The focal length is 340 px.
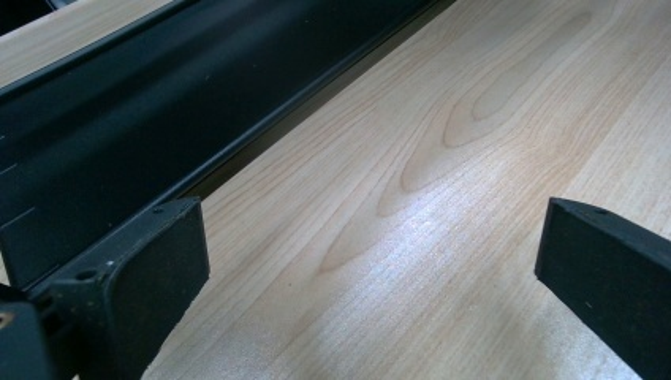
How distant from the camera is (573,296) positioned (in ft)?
0.260

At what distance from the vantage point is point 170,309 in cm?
7.6

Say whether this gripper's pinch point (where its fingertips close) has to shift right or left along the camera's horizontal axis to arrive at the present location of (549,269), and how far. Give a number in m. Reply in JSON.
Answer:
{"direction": "right", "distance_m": 0.044}

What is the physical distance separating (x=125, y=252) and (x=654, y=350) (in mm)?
101

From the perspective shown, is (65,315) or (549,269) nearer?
(65,315)

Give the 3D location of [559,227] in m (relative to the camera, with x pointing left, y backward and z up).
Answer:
(-0.054, -0.081, -0.009)

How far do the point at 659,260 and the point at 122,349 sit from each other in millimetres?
98

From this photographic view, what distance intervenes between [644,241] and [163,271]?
98mm

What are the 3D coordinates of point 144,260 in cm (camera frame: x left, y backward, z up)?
(3.8, -6.8, -1.4)

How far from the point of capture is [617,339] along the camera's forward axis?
0.070 metres

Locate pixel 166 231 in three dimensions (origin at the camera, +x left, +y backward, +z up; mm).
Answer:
(36, -74, -9)

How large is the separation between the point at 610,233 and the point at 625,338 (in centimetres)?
2.1

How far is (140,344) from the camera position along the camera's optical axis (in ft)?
0.217

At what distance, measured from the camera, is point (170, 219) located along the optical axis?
0.076 m

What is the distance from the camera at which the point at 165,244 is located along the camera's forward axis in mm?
74

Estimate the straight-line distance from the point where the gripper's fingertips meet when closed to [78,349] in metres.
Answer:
0.080

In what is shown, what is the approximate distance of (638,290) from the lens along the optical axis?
64 millimetres

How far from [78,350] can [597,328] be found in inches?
4.07

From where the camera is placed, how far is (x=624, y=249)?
6.6 cm

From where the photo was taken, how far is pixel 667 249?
6.4 centimetres

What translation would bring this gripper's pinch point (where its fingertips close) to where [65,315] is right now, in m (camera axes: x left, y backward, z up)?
(0.057, 0.054, -0.015)
